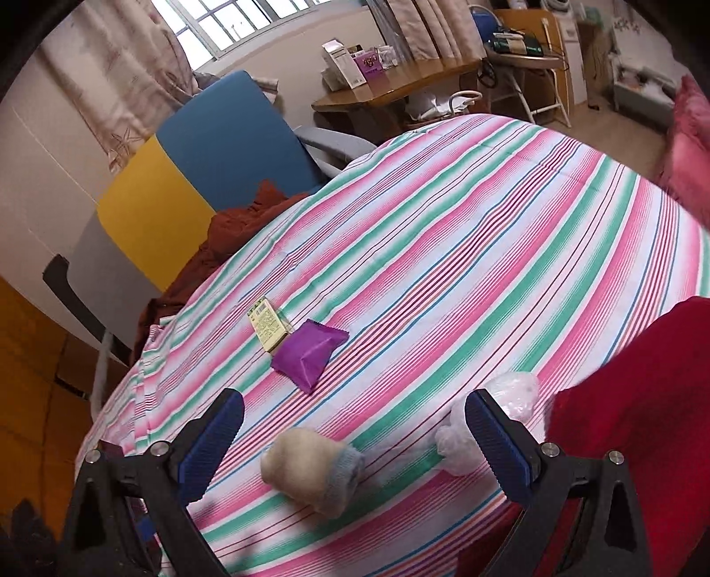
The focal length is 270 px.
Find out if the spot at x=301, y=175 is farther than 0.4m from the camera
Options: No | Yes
Yes
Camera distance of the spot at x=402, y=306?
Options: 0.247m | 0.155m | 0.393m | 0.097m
0.247m
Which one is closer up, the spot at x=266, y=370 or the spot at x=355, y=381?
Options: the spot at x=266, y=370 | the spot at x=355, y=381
the spot at x=355, y=381
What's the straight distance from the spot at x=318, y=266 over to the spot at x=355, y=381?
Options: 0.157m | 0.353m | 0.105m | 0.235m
0.157m
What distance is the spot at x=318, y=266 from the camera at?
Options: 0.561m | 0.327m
0.327m
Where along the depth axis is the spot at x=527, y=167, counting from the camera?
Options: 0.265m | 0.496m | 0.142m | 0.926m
0.265m
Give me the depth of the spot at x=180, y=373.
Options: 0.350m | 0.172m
0.350m
